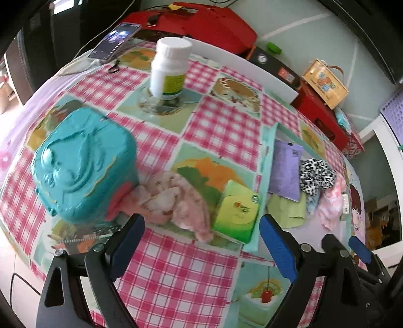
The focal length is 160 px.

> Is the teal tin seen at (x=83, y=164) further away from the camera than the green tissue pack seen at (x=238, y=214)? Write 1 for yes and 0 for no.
0
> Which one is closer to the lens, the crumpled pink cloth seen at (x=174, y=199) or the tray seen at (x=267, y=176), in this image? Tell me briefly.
The crumpled pink cloth, it seems.
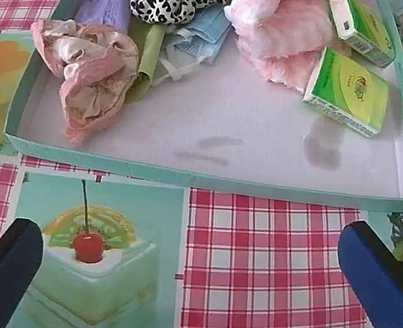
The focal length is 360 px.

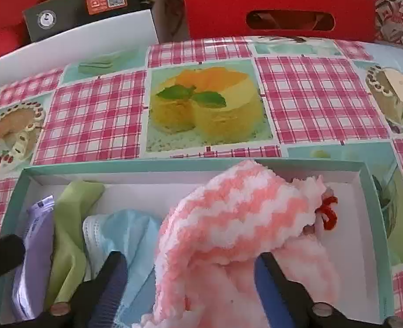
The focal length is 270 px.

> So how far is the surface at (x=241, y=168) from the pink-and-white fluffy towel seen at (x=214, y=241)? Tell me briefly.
5.0 centimeters
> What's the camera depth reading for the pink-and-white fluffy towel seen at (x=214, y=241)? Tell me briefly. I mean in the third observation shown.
Maybe 13.5 centimeters.
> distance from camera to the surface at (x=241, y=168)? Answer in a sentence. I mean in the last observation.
It's 16.4 centimeters away.
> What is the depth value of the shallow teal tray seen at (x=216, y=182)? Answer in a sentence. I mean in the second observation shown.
The shallow teal tray seen at (x=216, y=182) sits about 21.5 centimeters away.
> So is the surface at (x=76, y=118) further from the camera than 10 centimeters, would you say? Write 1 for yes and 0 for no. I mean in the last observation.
1
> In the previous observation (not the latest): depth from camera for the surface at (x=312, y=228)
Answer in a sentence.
It's about 23.0 centimeters away.
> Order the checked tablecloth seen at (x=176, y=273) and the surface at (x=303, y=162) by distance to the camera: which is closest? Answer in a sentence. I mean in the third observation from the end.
The checked tablecloth seen at (x=176, y=273) is closer to the camera.
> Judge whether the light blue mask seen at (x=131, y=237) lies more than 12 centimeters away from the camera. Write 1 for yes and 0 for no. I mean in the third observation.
1
